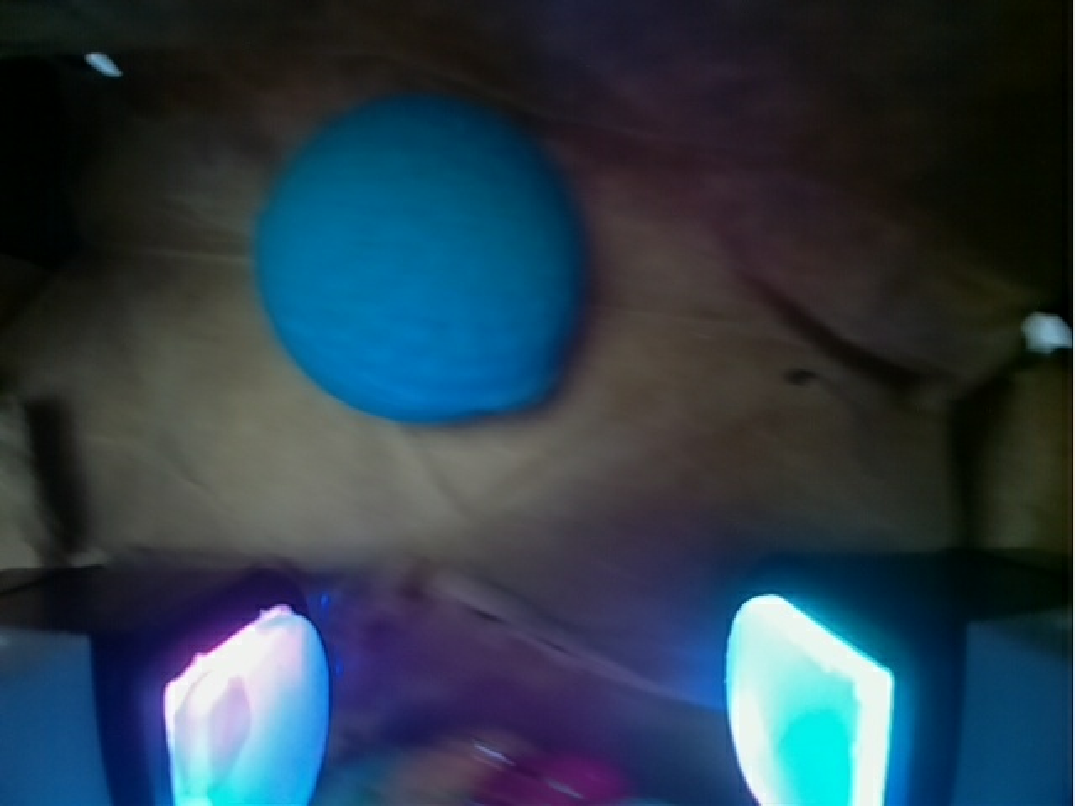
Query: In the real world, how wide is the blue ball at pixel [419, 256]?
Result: Around 4.0 cm across.
